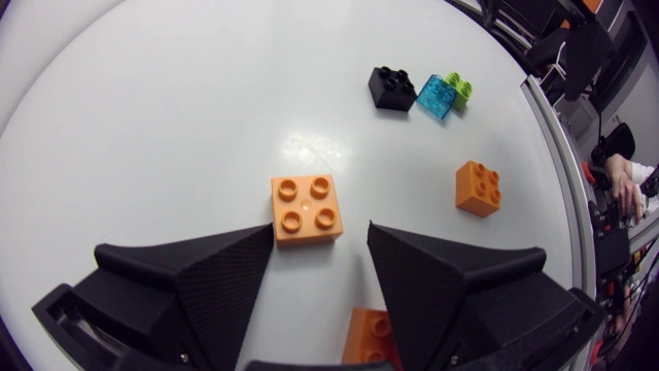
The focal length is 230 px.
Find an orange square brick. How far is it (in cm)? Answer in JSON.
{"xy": [307, 209], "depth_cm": 10.9}
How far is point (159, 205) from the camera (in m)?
0.113
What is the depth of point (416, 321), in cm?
6.5
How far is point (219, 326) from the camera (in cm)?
6.5
